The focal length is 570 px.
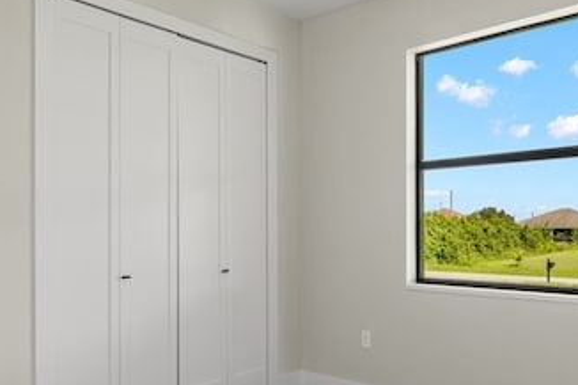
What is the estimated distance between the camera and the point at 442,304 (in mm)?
3257

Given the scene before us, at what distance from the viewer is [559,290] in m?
2.86

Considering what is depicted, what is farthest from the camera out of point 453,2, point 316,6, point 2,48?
point 316,6

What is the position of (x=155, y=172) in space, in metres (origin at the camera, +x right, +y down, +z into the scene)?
(-0.74, -0.10, 3.27)

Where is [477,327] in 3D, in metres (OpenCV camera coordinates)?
(1.07, 0.76, 3.08)

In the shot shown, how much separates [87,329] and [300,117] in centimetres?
208

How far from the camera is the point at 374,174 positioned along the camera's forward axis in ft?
12.1

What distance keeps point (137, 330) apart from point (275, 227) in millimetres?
1213

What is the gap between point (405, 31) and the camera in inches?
141

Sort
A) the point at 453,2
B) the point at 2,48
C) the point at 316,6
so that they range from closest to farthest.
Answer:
the point at 2,48, the point at 453,2, the point at 316,6

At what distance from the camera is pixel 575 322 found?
2686 millimetres

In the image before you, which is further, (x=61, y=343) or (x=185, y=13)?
(x=185, y=13)

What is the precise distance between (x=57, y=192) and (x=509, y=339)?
2440 mm

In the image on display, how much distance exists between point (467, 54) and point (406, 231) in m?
1.13

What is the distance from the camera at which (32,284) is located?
2.74 meters

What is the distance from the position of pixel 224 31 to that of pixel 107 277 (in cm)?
169

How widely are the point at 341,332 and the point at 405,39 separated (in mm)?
1955

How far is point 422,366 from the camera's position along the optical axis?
3.32 meters

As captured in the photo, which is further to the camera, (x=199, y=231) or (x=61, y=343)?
(x=199, y=231)

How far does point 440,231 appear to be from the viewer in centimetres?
349

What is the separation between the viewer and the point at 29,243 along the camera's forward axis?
9.03ft

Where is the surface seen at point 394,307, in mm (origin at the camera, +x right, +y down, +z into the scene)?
(673, 733, 3509)
